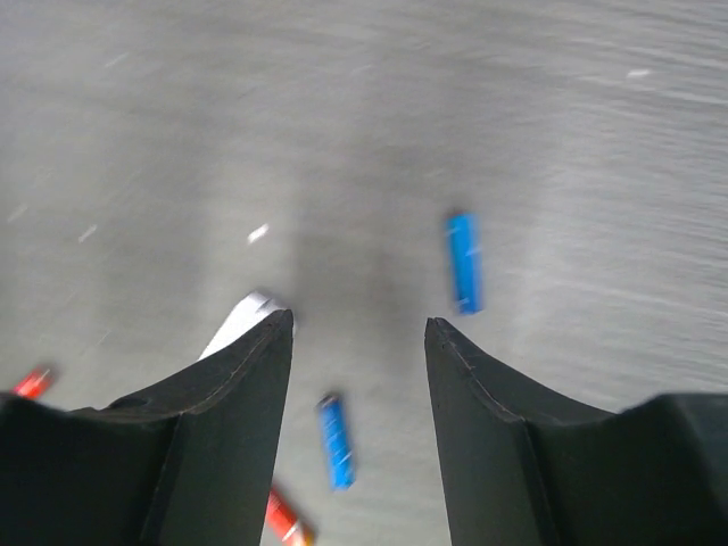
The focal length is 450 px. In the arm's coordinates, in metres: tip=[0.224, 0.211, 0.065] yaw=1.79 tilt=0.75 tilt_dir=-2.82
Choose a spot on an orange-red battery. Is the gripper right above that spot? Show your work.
Orange-red battery: pixel (281, 518)
Going straight down, the gripper lands at: (370, 298)
Offset right in the image ≈ -0.042 m
Offset up in the image ≈ -0.109 m
Image right, in the arm's axes = (cos(yaw), sin(yaw)) = (cos(1.79), sin(1.79)) = (-0.217, 0.976)
Image up, in the arm's axes = (-sin(yaw), cos(yaw)) = (-0.976, -0.217)
Move = offset right × image right + offset up × image up = -0.042 × (-0.217, 0.976) + (-0.109) × (-0.976, -0.217) = (0.115, -0.017) m
New position = tip + move = (0.224, 0.211) + (0.115, -0.017) = (0.339, 0.194) m
Distance to move = √(0.115² + (-0.017)²) = 0.116 m
Lined up (within 0.02 m)? 0.116 ≥ 0.02, so no
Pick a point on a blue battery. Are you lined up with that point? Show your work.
Blue battery: pixel (337, 446)
Going straight down, the gripper lands at: (370, 298)
Offset right in the image ≈ -0.014 m
Offset up in the image ≈ -0.069 m
Image right, in the arm's axes = (cos(yaw), sin(yaw)) = (cos(1.79), sin(1.79)) = (-0.217, 0.976)
Image up, in the arm's axes = (-sin(yaw), cos(yaw)) = (-0.976, -0.217)
Move = offset right × image right + offset up × image up = -0.014 × (-0.217, 0.976) + (-0.069) × (-0.976, -0.217) = (0.070, 0.001) m
New position = tip + move = (0.224, 0.211) + (0.070, 0.001) = (0.294, 0.212) m
Distance to move = √(0.070² + 0.001²) = 0.070 m
Lined up (within 0.02 m)? 0.070 ≥ 0.02, so no
